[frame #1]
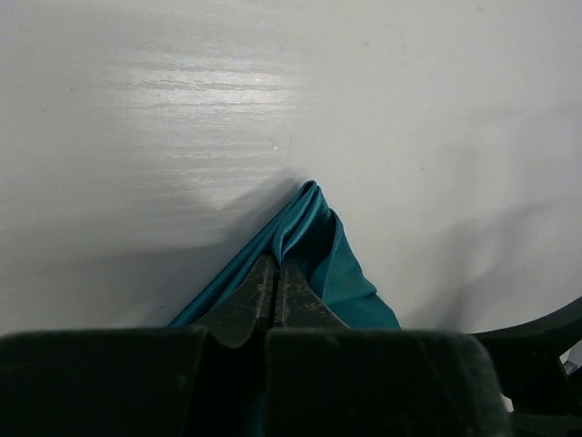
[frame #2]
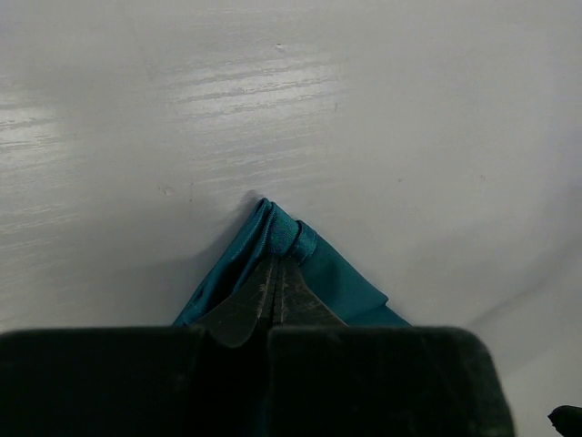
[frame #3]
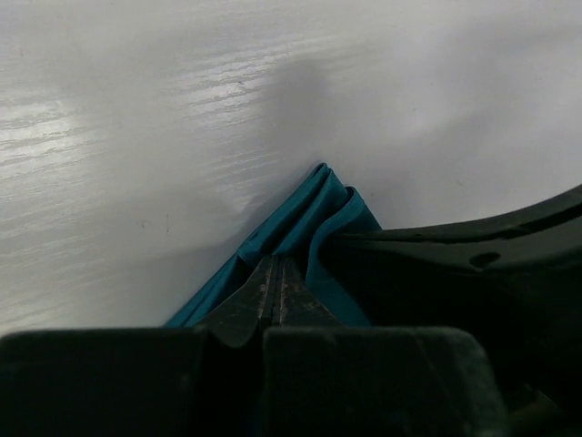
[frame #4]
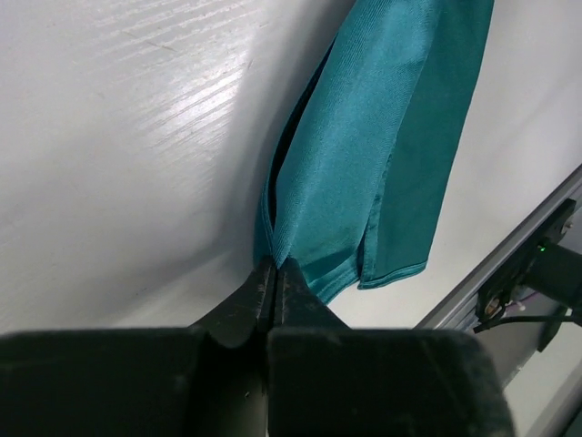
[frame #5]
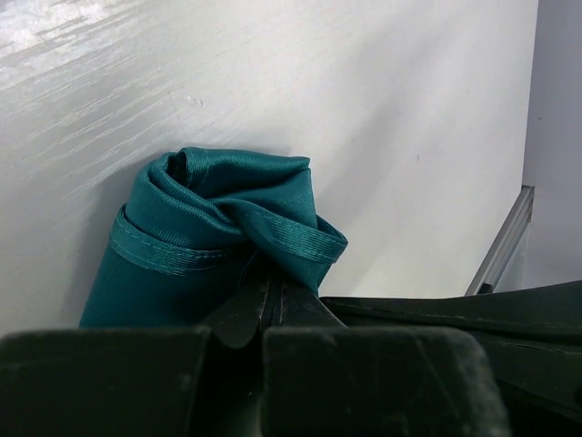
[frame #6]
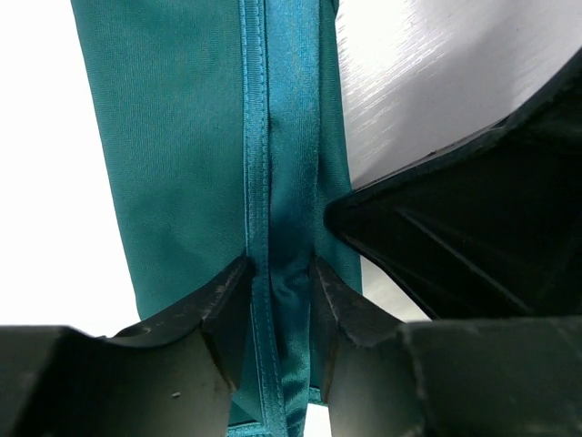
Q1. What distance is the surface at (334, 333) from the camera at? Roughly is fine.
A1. Roughly 7 cm.

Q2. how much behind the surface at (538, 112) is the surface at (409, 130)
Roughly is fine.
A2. Roughly 7 cm.

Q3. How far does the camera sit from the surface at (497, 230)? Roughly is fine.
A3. Roughly 9 cm.

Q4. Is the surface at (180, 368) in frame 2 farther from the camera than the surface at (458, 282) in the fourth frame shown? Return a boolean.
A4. False

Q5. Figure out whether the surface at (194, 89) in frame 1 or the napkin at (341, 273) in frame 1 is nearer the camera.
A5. The surface at (194, 89) in frame 1.

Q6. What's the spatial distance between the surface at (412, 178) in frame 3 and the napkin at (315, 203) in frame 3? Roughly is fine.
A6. Roughly 7 cm.

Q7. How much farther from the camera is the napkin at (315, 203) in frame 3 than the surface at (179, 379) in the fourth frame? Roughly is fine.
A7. 13 cm.

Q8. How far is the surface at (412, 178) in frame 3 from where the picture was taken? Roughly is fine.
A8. Roughly 19 cm.

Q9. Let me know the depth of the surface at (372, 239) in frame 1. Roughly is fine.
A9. Roughly 21 cm.

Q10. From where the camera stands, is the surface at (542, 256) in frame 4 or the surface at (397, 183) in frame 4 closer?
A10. The surface at (397, 183) in frame 4.

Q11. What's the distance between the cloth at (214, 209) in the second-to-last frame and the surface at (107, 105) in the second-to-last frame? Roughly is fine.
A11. Roughly 4 cm.

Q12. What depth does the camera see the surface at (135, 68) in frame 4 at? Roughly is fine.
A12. Roughly 10 cm.

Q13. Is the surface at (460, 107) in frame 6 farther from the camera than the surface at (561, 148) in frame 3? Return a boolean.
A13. False

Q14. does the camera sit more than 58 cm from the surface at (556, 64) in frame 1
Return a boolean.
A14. False

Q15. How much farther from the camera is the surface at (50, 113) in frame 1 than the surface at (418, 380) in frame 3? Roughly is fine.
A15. 7 cm.

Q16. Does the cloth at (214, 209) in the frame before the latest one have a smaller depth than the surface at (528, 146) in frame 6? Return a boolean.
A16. False

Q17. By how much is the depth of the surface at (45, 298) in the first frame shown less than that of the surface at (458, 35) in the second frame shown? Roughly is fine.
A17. 5 cm.

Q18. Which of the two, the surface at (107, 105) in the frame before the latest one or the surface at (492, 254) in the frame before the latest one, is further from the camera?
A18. The surface at (492, 254) in the frame before the latest one.

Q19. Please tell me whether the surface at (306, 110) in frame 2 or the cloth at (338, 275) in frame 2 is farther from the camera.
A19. The cloth at (338, 275) in frame 2.

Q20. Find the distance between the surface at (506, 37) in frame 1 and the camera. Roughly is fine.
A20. Roughly 23 cm.

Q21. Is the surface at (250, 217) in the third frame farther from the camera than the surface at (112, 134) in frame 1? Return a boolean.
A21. True

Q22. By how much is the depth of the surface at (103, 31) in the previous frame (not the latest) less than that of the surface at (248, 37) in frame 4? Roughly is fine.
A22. 3 cm.

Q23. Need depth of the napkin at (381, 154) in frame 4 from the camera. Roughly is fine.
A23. Roughly 17 cm.

